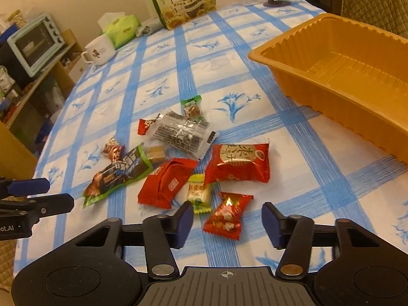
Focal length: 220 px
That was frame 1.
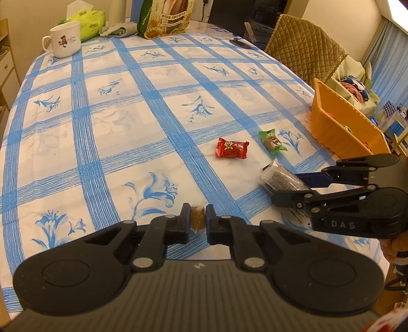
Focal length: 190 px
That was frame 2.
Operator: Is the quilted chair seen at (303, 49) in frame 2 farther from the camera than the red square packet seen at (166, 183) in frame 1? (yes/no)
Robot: yes
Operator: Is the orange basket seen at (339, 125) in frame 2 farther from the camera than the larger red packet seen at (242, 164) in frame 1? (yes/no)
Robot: yes
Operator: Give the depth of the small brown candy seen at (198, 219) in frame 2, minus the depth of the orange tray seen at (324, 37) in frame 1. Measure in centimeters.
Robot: -16.8 cm
